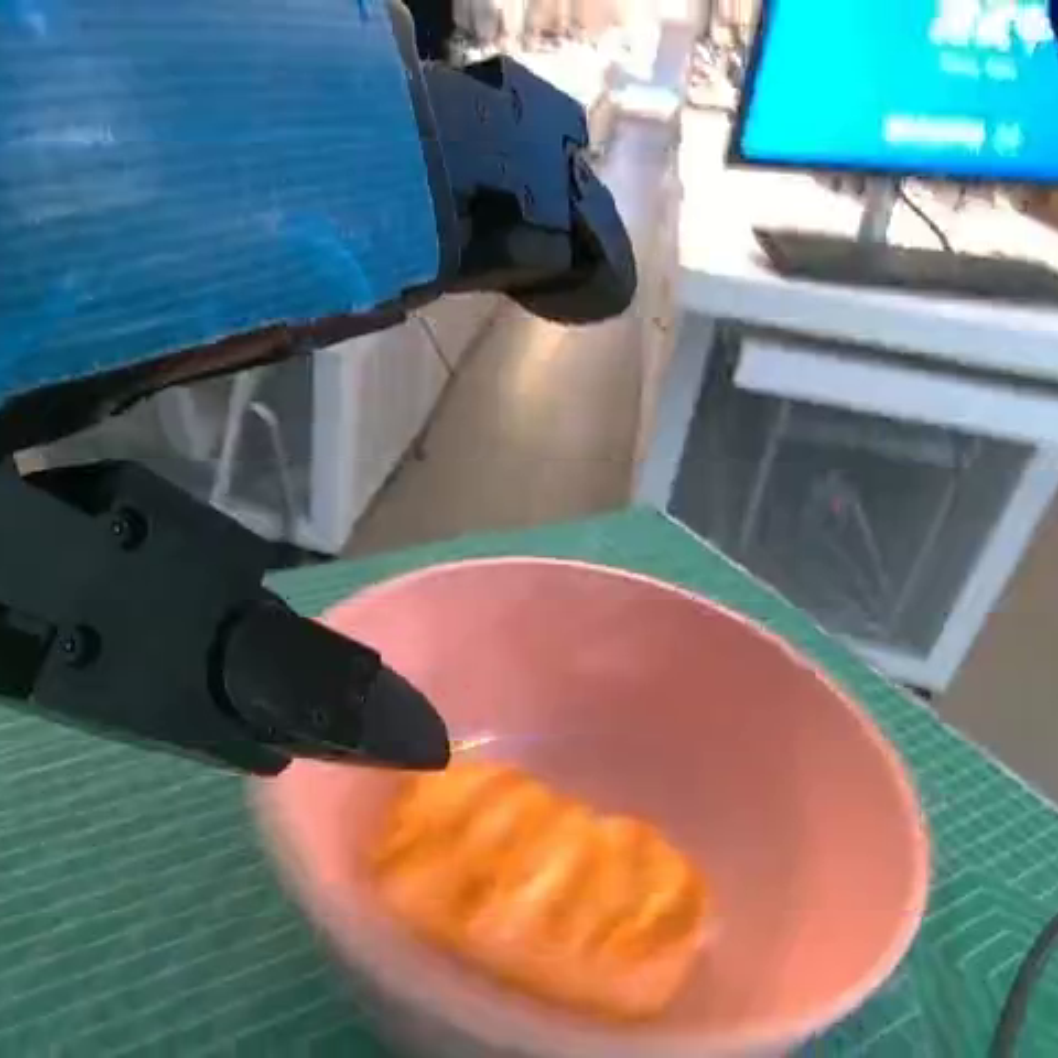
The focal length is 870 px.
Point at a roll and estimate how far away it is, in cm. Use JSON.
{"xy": [543, 880], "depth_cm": 23.8}
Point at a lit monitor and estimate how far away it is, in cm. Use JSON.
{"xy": [915, 87], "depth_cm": 88.9}
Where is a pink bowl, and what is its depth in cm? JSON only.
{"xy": [816, 772], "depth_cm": 29.2}
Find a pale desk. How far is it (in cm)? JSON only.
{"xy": [948, 333], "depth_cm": 91.3}
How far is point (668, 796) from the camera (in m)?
0.33
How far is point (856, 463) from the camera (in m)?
1.18
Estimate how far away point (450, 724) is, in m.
0.34
